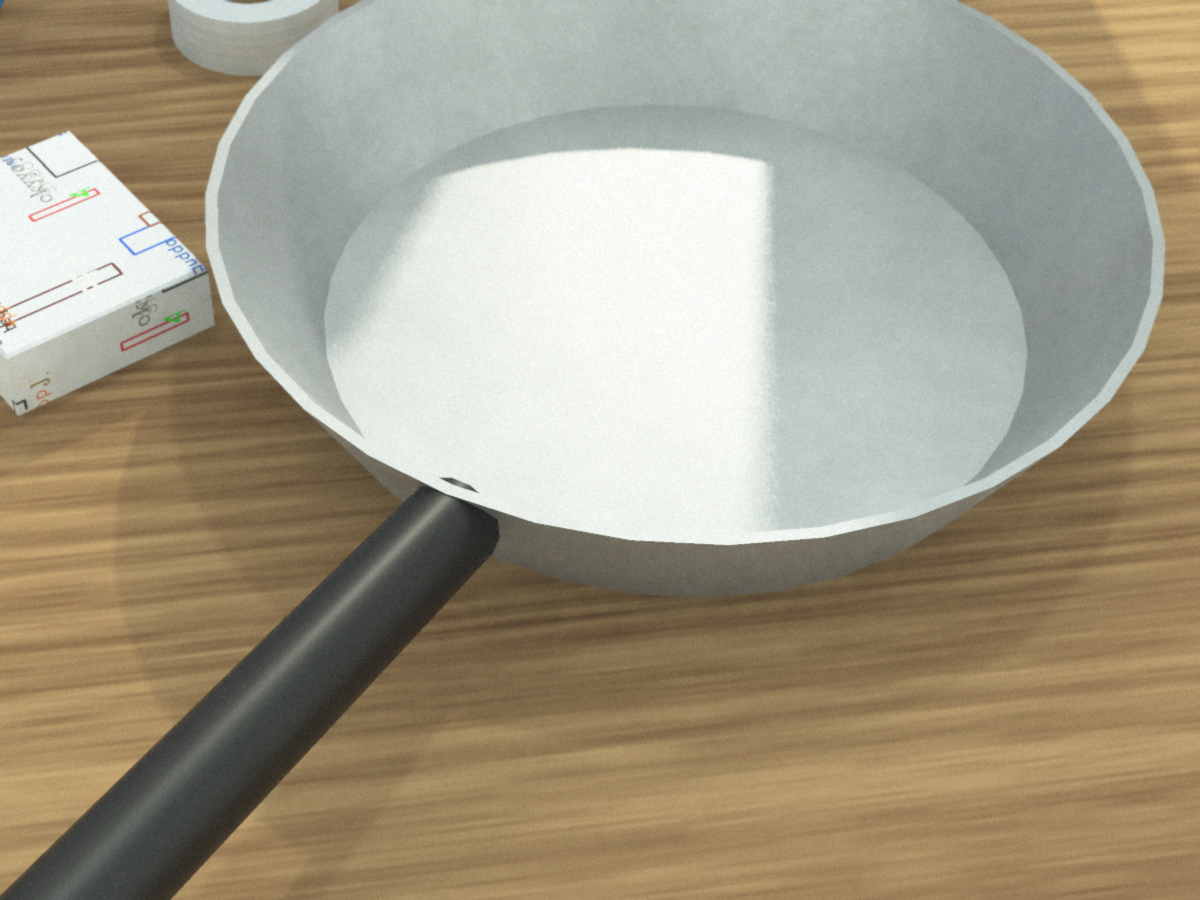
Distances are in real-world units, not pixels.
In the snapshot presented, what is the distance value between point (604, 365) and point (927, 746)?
0.451 ft

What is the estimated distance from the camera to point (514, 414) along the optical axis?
1.781ft

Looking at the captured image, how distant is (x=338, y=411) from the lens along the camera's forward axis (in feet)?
1.732

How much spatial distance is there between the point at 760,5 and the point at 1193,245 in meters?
0.142

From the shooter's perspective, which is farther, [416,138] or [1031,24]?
[1031,24]

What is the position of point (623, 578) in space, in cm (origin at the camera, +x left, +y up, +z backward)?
(-0.5, -3.0, -49.4)

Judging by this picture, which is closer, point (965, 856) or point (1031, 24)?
point (965, 856)

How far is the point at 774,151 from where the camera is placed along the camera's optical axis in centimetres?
62.3

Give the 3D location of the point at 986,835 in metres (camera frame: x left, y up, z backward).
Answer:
(-0.083, -0.083, -0.463)

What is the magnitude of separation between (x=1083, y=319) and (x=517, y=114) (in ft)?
0.590

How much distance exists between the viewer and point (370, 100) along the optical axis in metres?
0.599

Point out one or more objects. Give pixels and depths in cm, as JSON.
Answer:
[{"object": "pan", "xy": [636, 322], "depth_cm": 56.9}]

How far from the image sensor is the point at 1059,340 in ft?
1.811

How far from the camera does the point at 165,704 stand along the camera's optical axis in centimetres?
48.0

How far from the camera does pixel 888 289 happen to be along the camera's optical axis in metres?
0.582

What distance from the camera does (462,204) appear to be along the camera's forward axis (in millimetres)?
601

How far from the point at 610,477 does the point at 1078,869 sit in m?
0.147

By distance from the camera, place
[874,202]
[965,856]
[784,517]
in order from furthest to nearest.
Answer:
[874,202]
[784,517]
[965,856]
